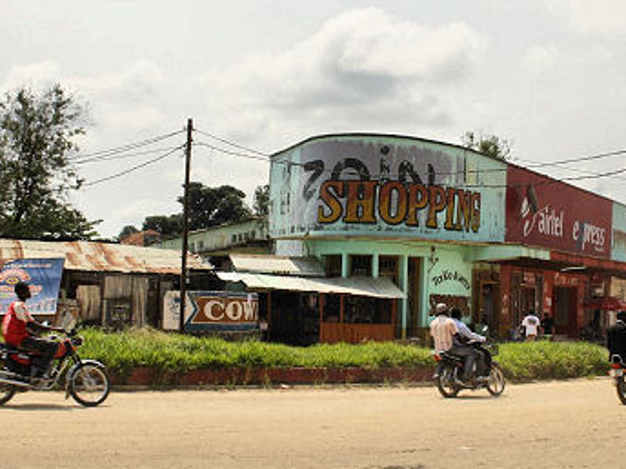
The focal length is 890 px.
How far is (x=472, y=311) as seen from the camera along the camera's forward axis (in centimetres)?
3258

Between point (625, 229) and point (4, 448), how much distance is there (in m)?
40.9

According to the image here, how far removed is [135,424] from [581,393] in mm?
9867

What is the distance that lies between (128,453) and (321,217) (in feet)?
69.7

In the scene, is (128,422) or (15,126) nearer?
(128,422)

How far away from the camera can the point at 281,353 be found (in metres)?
17.2

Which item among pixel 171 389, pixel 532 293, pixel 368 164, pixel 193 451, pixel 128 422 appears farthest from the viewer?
pixel 532 293

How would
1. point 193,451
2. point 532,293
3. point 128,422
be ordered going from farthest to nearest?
point 532,293 > point 128,422 > point 193,451

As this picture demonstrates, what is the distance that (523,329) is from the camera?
29.4 meters

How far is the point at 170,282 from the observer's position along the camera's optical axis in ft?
97.4

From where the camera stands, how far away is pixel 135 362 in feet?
50.4

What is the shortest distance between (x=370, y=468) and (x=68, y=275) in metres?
20.7

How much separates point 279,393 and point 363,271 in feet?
48.4

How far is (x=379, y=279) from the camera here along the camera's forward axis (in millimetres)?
29687

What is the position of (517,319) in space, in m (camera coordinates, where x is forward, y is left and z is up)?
(35.11, -8.24, -3.40)

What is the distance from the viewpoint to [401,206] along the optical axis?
29420mm

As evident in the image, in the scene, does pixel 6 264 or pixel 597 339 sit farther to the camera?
pixel 597 339

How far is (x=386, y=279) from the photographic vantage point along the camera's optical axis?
98.3ft

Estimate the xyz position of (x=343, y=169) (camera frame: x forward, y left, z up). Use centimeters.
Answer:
(2956, -102, 216)

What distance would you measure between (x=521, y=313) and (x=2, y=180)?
961 inches

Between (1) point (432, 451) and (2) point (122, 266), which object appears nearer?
(1) point (432, 451)

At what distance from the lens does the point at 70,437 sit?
953cm

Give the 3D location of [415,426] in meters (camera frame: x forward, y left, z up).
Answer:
(11.34, -1.33, -2.48)
